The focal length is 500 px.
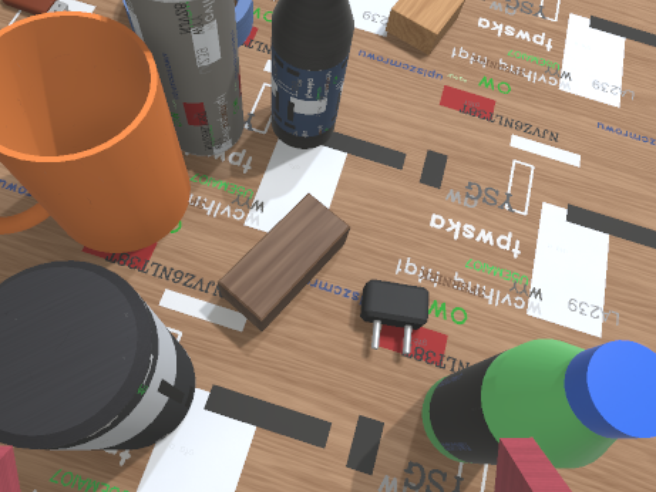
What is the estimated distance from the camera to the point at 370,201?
0.343 metres

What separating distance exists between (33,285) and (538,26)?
0.425m

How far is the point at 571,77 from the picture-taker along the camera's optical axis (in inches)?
16.00

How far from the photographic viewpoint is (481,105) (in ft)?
1.265

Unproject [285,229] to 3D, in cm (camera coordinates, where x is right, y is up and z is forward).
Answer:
(-2.6, 1.0, 29.6)

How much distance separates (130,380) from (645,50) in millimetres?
472

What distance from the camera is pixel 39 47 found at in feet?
0.832

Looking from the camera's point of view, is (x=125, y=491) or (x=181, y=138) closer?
(x=125, y=491)

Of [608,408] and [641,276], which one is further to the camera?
[641,276]

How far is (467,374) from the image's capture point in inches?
9.48

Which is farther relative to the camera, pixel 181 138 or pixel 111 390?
pixel 181 138

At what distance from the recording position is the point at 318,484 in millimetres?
272

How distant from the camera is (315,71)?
0.926 ft

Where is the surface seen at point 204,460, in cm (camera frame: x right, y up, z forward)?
(-6.8, -11.7, 27.0)

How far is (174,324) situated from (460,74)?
285mm

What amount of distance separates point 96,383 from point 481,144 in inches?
12.06

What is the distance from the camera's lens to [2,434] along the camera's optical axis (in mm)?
158
